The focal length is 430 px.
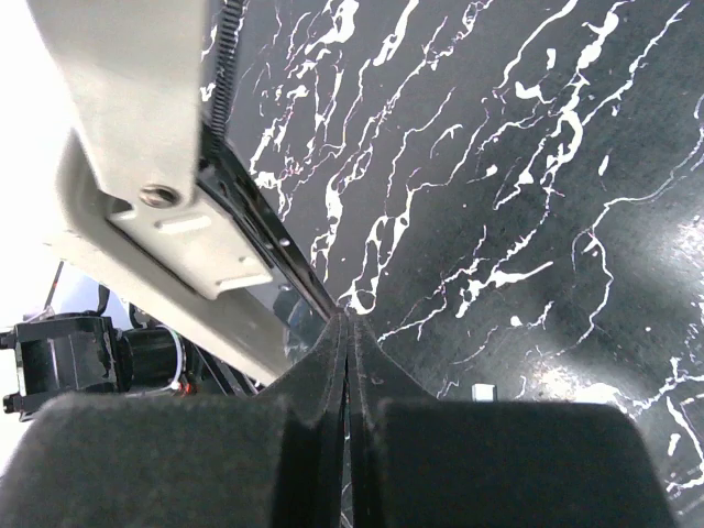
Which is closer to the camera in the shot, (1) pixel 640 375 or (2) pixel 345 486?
(2) pixel 345 486

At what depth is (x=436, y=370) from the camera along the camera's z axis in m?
0.278

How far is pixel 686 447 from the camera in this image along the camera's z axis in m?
0.201

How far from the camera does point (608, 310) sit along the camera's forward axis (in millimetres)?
221

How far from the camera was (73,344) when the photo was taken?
34.3 centimetres

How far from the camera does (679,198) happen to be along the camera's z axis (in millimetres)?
205

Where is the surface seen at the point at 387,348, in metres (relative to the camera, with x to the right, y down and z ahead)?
(0.024, 0.055, 0.300)

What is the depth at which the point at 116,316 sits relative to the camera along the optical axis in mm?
526

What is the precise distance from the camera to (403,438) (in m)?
0.032

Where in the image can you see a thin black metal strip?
(287, 267)

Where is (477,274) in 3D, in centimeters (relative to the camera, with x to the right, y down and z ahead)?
(7.6, 0.4, 26.3)

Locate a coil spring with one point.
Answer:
(226, 55)

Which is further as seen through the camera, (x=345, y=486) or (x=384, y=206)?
(x=384, y=206)

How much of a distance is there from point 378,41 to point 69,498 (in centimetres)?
33.7

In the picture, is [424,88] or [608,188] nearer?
[608,188]

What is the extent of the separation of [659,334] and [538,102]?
0.139 metres

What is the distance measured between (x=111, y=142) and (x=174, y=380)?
0.391 metres

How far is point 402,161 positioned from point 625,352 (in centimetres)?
17.6

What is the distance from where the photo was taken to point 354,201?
0.320 m
